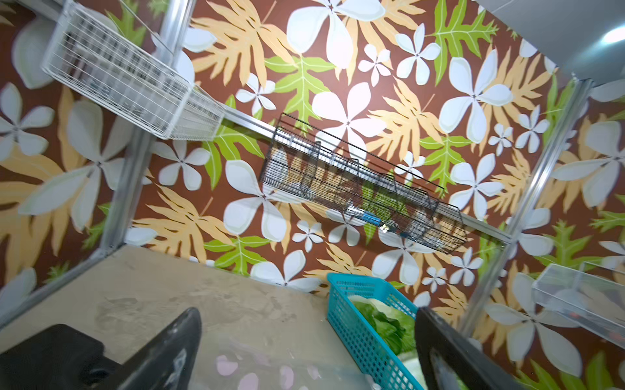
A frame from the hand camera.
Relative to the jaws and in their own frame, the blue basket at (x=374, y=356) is 12.7 cm to the right, 38.6 cm down and 19.1 cm forward.
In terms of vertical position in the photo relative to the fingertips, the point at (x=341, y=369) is further down.
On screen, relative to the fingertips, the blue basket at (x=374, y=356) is lower.
